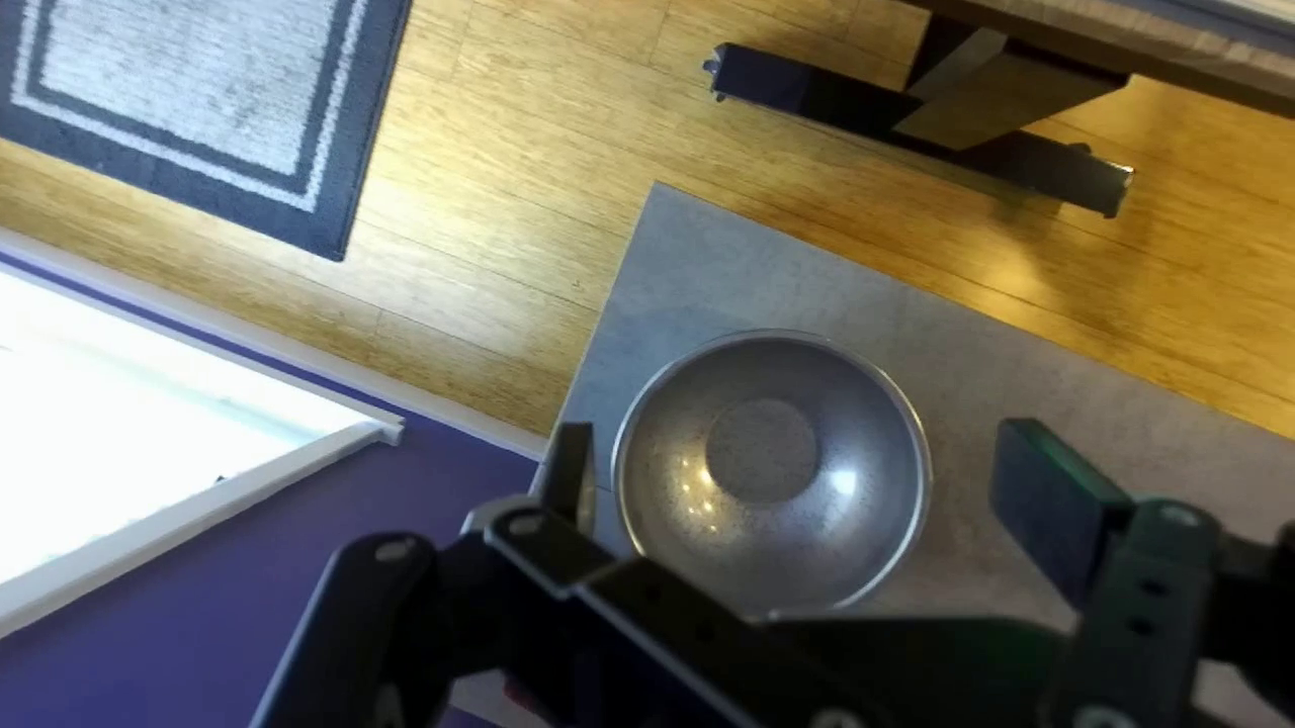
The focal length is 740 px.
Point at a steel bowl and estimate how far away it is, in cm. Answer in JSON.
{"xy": [771, 456], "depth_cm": 53.6}
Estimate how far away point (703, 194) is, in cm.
131.7
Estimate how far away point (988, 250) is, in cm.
128.6
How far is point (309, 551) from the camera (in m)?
0.864
